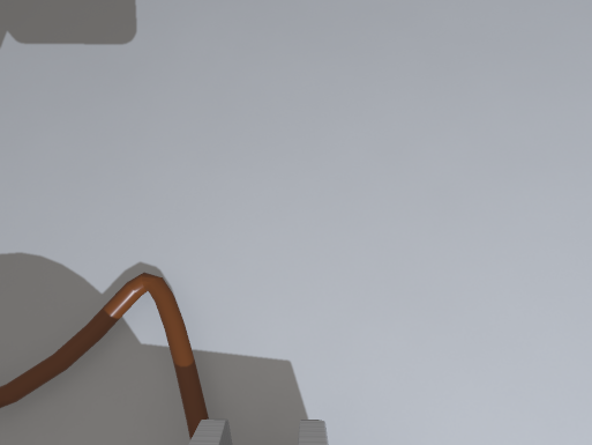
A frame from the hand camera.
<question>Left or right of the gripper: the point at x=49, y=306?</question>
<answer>Left.</answer>
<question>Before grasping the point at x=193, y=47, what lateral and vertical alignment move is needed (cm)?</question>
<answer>Left: 3.6 centimeters, then up: 7.8 centimeters.</answer>
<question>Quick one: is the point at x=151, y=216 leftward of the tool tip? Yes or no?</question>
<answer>Yes.</answer>
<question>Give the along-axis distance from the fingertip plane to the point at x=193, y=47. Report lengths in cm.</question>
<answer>11.3 centimeters.</answer>
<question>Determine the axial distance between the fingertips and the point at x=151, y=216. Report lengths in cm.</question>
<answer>5.9 centimeters.</answer>
